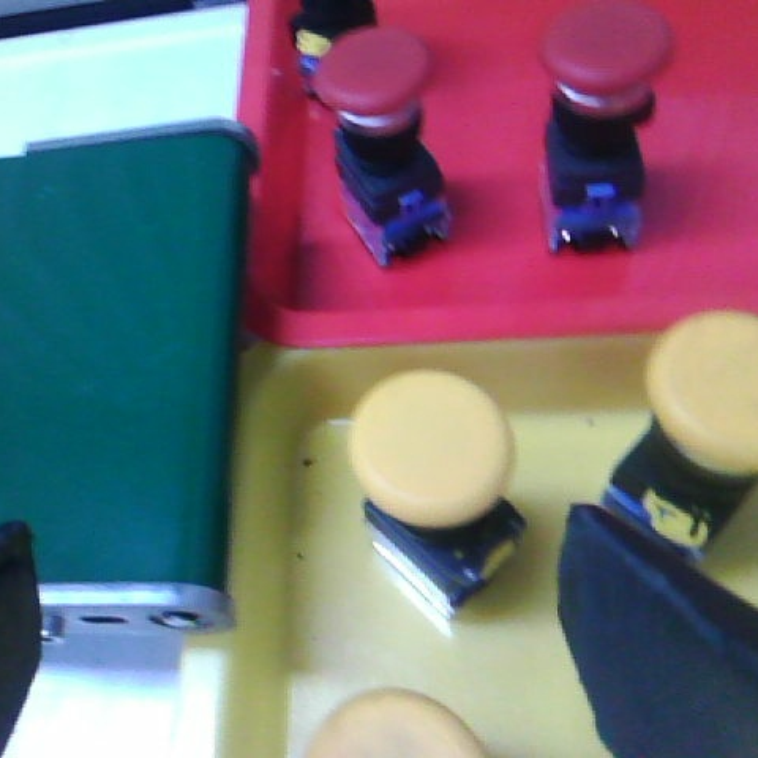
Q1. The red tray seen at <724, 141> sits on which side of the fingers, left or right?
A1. Going by the photo, right.

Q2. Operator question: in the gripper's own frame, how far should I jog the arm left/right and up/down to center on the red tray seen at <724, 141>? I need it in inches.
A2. Move the gripper 6.4 inches to the right and 1.7 inches up.

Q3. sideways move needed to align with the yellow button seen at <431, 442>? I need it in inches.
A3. From here, 1.1 inches to the right.

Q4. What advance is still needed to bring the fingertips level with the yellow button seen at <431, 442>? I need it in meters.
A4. I'd say 0.063 meters.

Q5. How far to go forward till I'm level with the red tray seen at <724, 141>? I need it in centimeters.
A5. 21.9 centimeters or so.

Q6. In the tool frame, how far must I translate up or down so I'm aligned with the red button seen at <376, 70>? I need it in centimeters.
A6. Shift 7.0 centimeters up.

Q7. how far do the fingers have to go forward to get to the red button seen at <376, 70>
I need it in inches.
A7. 6.5 inches in the pointing direction.

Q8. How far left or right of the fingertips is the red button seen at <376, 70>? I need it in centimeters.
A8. 2.2 centimeters to the right, roughly.

